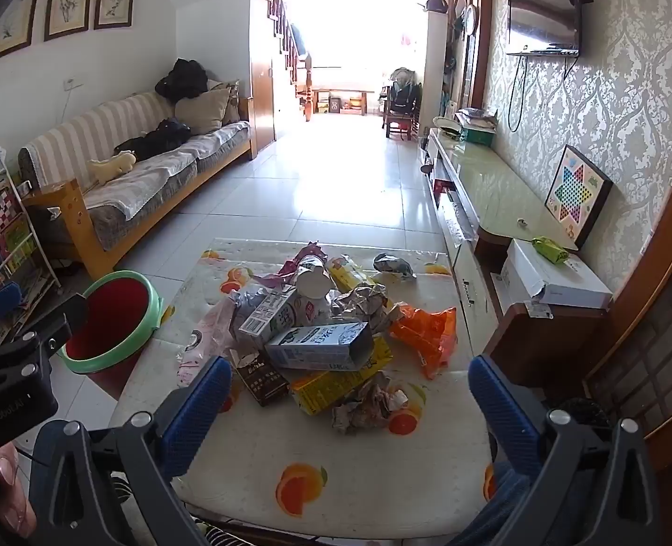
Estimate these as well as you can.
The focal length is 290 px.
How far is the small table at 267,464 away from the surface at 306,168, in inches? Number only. 87.7
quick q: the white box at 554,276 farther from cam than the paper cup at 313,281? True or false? true
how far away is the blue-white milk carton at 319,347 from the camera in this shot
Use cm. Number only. 31.6
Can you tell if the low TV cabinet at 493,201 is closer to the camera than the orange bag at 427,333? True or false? false
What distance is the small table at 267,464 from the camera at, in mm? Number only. 285
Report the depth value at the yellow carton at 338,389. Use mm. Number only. 320
